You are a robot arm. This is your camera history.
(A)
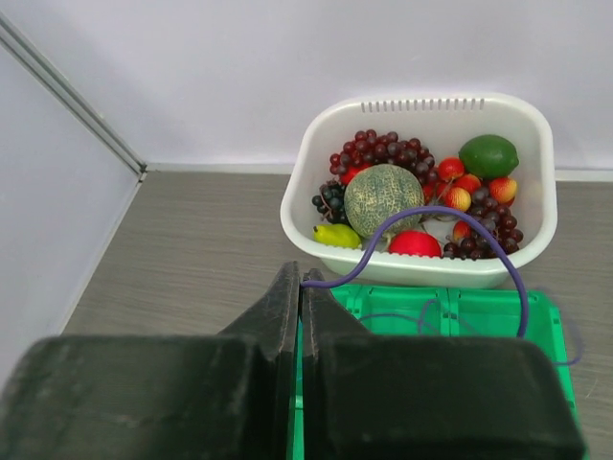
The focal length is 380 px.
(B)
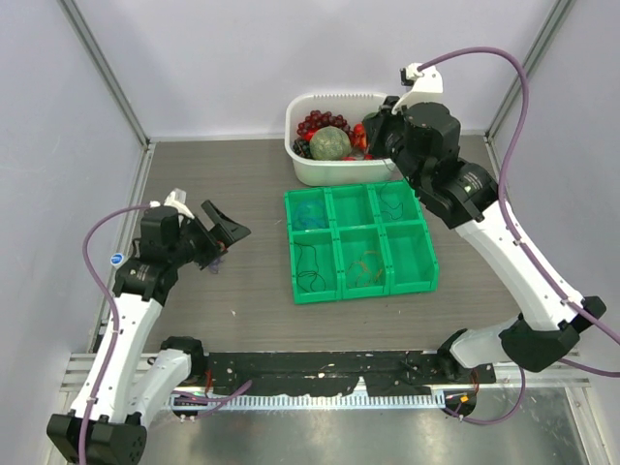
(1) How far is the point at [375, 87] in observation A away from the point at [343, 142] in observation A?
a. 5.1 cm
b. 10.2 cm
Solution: b.
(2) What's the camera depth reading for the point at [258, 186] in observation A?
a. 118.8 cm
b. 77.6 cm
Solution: b.
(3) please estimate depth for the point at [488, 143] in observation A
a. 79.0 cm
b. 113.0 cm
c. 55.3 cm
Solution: c.
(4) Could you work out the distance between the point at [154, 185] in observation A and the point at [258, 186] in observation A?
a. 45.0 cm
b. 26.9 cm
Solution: b.
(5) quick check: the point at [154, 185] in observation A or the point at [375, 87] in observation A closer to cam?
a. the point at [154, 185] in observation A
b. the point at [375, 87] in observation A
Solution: b.
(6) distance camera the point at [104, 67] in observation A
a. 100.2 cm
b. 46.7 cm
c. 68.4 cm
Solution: c.
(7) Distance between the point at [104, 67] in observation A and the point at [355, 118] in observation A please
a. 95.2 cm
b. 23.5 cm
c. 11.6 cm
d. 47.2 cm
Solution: d.
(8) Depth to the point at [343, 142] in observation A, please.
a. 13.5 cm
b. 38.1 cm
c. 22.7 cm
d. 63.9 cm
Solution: d.
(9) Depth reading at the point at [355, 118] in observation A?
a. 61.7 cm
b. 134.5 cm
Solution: a.
